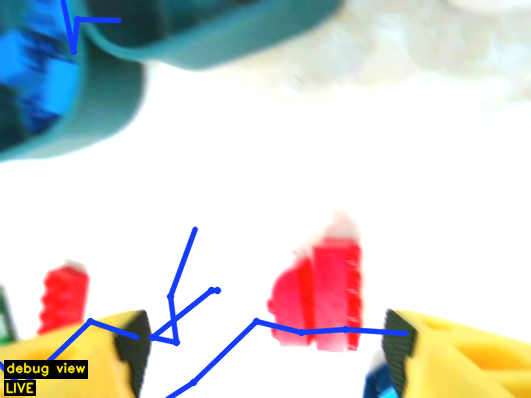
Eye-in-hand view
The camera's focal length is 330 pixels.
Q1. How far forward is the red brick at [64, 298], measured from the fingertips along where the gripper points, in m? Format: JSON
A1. {"value_m": 0.143}

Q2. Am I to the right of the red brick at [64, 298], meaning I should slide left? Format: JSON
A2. {"value": true}

